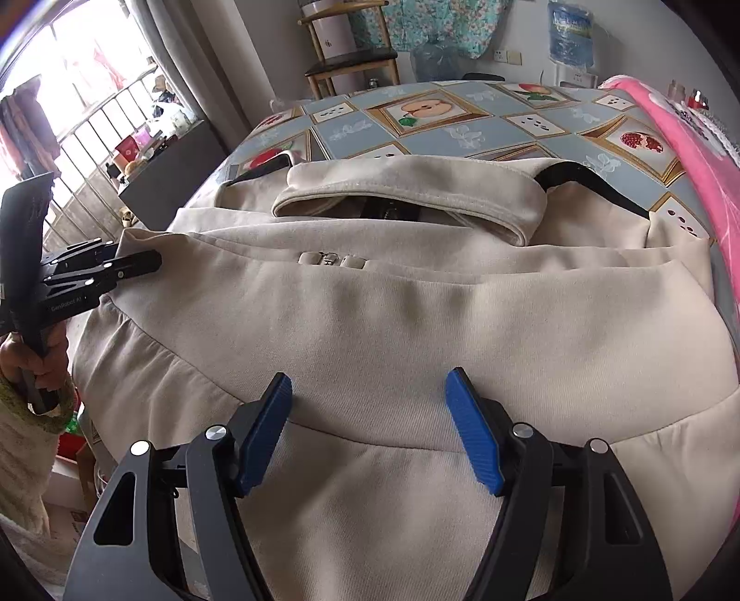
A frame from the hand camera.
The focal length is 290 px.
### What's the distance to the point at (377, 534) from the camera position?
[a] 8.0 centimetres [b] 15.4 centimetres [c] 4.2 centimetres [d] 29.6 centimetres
[a]

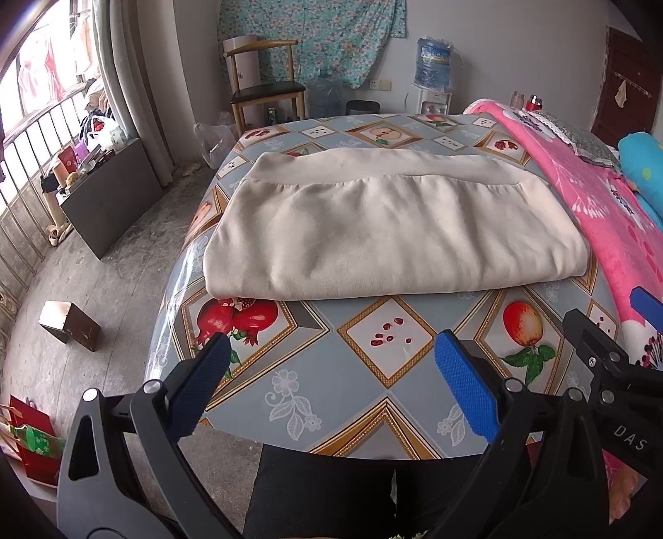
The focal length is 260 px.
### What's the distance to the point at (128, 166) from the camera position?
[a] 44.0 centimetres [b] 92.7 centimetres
[b]

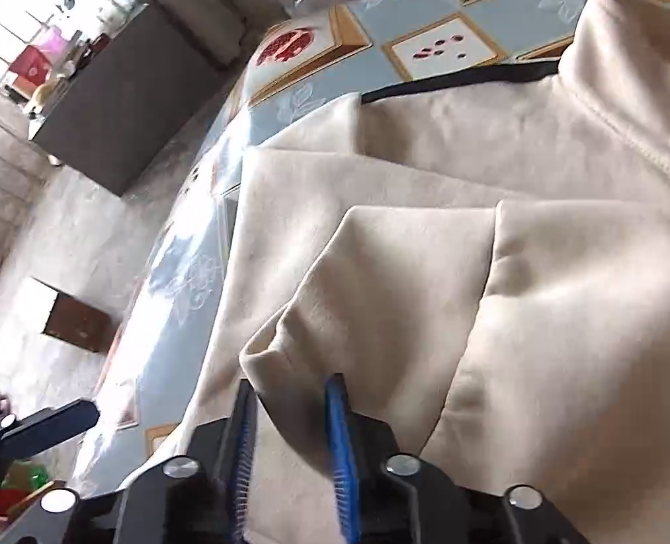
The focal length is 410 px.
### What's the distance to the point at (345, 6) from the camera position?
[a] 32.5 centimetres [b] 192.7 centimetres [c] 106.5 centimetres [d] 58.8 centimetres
[a]

